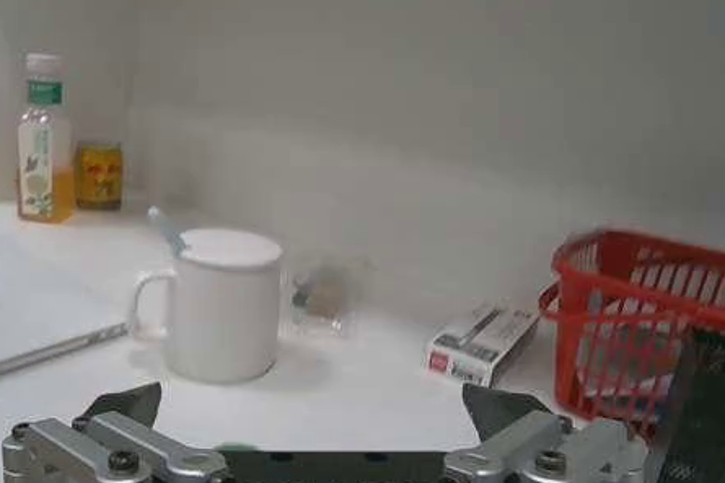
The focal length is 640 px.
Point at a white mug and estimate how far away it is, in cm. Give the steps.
Position in the image: (219, 335)
Endpoints: (199, 380), (209, 228)
Span in pixels = sqrt((209 - 199)**2 + (380 - 228)**2) = 152 px
Physical span ~ 11.8 cm
Depth = focal length * physical span / span in pixels = 640 * 11.8 / 152 = 49.7 cm
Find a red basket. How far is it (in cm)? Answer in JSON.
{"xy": [632, 289], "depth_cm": 42.7}
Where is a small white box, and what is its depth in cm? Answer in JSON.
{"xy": [473, 350], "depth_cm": 53.1}
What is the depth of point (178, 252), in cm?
47.1
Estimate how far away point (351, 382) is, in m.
0.506
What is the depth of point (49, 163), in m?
0.784
